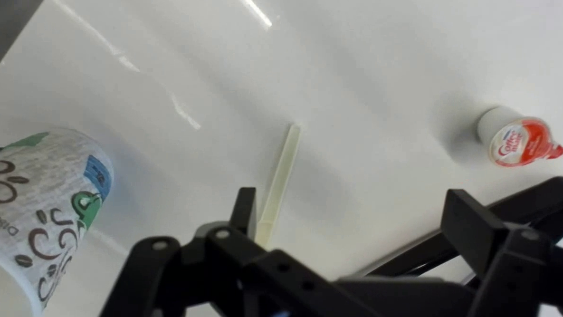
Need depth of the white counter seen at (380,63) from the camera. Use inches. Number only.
8.6

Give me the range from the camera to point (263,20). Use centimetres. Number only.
20.8

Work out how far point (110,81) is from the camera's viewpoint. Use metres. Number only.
0.223

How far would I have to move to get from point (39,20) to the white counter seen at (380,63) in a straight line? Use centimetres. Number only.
20.5

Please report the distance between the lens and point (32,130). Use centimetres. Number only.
23.7

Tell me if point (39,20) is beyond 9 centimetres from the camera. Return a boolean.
true

